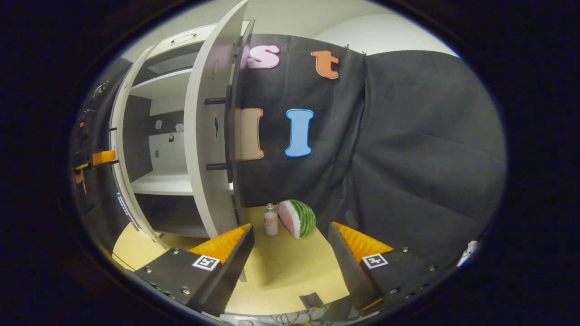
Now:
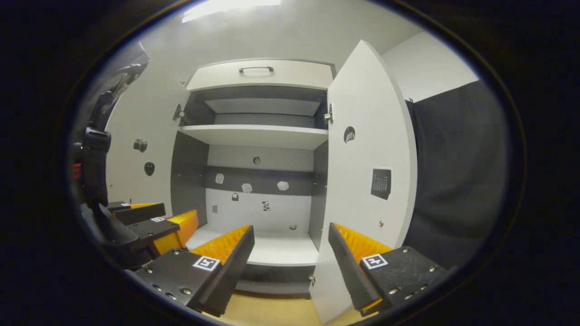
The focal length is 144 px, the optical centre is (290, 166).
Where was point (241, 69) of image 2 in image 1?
[173, 40]
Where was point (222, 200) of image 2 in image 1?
[162, 143]
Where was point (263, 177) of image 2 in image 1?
hidden
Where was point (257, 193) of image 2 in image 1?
hidden
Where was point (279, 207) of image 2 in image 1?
hidden
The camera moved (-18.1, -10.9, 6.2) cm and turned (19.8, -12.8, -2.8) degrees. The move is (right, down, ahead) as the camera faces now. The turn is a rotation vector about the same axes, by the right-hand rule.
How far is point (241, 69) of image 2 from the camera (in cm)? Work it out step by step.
Same point in image 1: (173, 40)
Lens distortion: too large to triangulate
Depth ≈ 28.6 cm
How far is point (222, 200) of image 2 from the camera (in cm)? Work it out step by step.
Same point in image 1: (162, 143)
Lens distortion: too large to triangulate
Depth ≈ 47.7 cm
